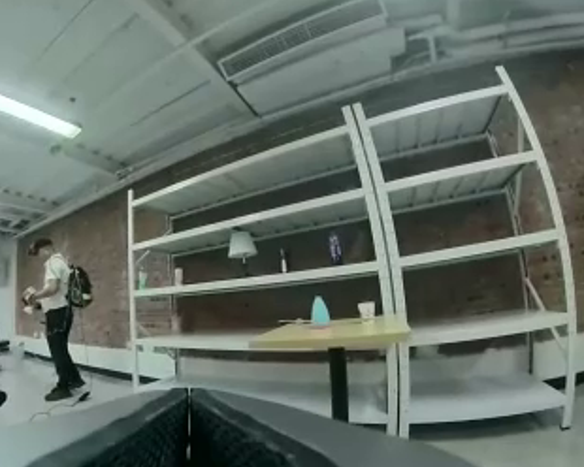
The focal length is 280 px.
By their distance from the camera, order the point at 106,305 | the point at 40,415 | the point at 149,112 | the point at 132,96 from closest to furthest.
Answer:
the point at 40,415, the point at 132,96, the point at 149,112, the point at 106,305

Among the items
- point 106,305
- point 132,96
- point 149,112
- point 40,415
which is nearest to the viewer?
point 40,415

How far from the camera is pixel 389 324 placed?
1177 millimetres

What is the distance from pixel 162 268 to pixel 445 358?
8.687 feet

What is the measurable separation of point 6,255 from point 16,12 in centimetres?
520.9

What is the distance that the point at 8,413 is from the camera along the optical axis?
1.25 metres

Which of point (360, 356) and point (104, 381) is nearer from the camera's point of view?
point (360, 356)

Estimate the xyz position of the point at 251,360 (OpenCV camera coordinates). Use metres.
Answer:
(-0.313, 1.131, 2.404)

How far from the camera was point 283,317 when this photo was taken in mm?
2355

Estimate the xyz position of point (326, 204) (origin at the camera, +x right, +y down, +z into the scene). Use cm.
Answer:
(20.7, -17.1, 174.0)

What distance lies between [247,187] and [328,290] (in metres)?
1.08

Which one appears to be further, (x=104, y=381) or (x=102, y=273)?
(x=102, y=273)

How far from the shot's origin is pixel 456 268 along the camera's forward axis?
2051mm

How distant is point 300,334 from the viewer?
1.18m

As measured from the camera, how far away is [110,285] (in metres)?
2.99

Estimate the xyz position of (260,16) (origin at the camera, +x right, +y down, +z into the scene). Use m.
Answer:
(-0.121, -1.598, 1.852)

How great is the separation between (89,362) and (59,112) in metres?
3.15

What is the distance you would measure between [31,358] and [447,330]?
5511 mm

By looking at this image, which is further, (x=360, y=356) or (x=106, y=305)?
(x=106, y=305)

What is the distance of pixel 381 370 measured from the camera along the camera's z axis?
81.81 inches

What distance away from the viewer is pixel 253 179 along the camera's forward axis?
7.506ft

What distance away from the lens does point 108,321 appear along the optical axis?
9.546 feet

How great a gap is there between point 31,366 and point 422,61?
580.9 centimetres
